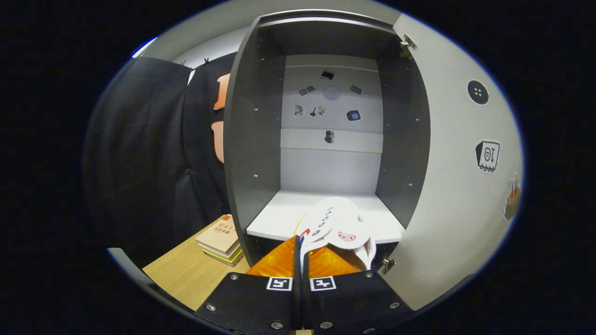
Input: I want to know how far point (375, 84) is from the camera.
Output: 16.3 in
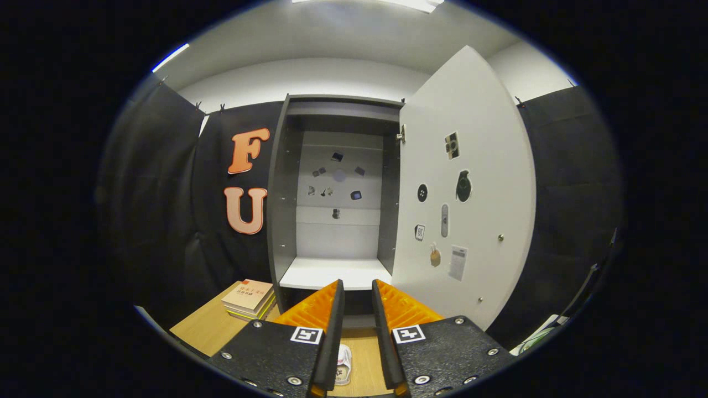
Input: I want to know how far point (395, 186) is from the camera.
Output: 22.3 in
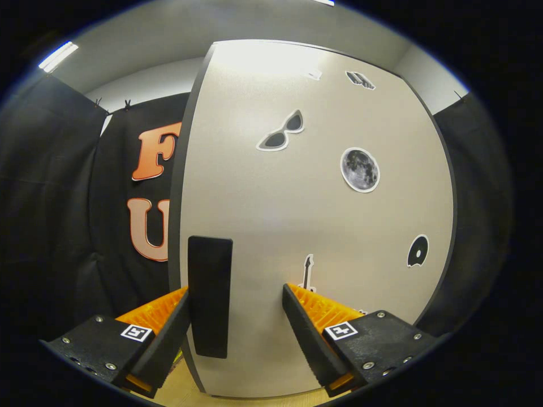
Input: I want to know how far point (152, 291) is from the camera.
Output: 26.7 in
